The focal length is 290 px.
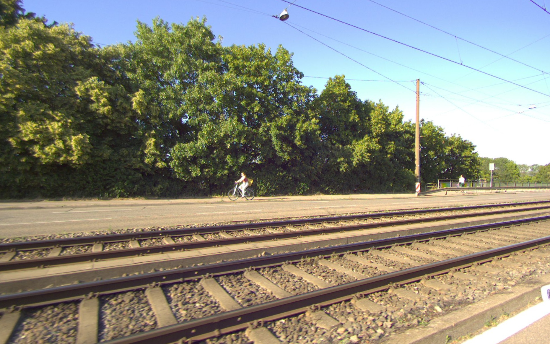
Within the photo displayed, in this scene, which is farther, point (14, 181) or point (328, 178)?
point (328, 178)

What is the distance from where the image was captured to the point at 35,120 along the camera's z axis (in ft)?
53.5

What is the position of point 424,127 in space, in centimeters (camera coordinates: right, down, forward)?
(1844, -526, 3601)

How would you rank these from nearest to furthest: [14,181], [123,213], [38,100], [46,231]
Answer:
[46,231]
[123,213]
[14,181]
[38,100]

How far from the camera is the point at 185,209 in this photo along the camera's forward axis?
44.7 ft

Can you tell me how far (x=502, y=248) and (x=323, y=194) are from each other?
1796 centimetres

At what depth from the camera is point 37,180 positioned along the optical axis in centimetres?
1660

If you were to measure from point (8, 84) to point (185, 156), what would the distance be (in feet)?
38.6

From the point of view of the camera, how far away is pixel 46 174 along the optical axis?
17110 mm

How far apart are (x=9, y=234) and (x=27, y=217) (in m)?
4.16

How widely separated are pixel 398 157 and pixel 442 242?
2824cm

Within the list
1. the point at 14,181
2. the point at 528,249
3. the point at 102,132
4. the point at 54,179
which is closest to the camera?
the point at 528,249

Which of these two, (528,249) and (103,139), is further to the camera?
(103,139)

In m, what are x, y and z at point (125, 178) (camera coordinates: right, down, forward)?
(-9.64, 0.40, 18.75)

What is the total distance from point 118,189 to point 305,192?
13885 mm

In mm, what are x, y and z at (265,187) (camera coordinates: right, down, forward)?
(-686, 1180, 22547)

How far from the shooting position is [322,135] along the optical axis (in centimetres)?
3057

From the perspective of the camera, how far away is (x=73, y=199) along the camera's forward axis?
1733 centimetres

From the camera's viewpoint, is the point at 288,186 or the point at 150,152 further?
the point at 288,186

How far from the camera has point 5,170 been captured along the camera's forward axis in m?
15.7

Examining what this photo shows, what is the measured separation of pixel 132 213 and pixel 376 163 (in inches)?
940

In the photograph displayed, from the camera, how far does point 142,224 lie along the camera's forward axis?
890 cm

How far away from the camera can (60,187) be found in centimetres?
1739
